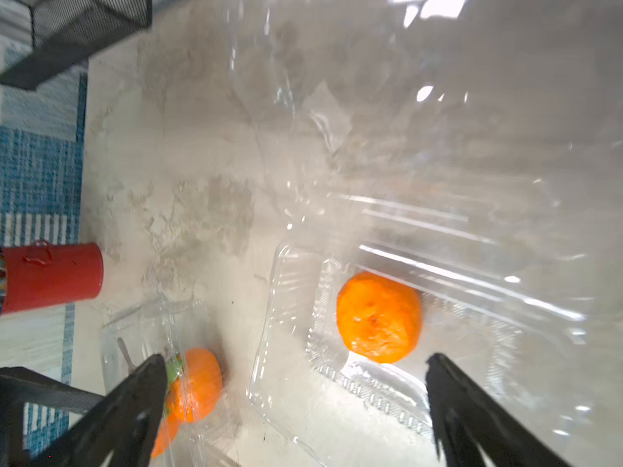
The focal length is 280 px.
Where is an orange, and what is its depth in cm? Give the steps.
Position in the image: (380, 315)
Endpoints: (337, 304), (419, 333)
Apparent size = sqrt((419 - 337)^2 + (333 - 304)^2) = 87 px
Real size ≈ 5.6 cm
Distance from the camera = focal length * real size / apparent size = 280 * 5.6 / 87 = 18.0 cm
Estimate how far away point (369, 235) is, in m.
0.226
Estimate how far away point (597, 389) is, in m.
0.155
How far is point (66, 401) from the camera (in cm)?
16.1
